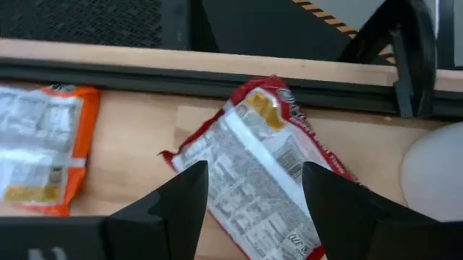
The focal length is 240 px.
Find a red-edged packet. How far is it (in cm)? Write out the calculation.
Location: (252, 180)
Edge pixels: (219, 223), (318, 140)
Span in pixels = √((318 - 219)² + (223 - 140)²) = 129 px
Physical span ≈ 8.7 cm
Distance = focal length · physical span / span in pixels = 240 · 8.7 / 129 = 16.2 cm
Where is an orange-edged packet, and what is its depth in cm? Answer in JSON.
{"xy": [40, 147], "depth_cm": 19.2}
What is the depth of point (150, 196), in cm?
7.0
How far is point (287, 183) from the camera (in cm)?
15.0
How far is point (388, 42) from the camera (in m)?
0.188
